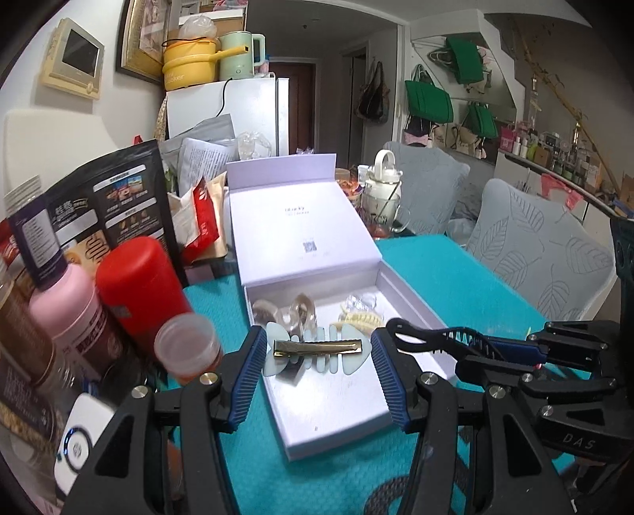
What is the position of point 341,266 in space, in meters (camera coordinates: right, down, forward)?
(0.038, -0.003, 0.365)

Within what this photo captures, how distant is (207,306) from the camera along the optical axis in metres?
0.36

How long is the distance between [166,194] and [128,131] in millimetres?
495

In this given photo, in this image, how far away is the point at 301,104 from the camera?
10.526ft

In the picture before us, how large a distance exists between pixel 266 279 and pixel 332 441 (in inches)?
8.85

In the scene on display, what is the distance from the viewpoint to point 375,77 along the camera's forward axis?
1.71m

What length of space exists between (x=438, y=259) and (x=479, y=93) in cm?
260.6

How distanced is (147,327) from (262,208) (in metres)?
0.28

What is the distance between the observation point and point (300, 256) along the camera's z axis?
36.2 cm

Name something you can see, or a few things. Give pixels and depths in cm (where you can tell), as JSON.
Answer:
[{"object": "glass kettle", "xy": [382, 186]}, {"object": "pink bottle", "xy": [67, 309]}, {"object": "red canister", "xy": [139, 293], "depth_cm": 20.9}, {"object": "gold bar", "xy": [317, 349], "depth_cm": 11.3}, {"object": "open lavender box", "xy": [412, 301], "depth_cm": 32.5}]

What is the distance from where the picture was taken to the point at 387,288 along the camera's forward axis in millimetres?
381

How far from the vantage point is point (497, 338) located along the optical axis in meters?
0.12

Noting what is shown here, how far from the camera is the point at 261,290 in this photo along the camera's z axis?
1.099 ft

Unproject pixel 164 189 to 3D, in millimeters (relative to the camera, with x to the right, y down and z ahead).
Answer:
(-227, -118, 299)

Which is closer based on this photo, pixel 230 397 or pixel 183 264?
pixel 230 397

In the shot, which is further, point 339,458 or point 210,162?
point 210,162

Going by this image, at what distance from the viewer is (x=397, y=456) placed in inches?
7.41

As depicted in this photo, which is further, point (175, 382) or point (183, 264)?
point (183, 264)
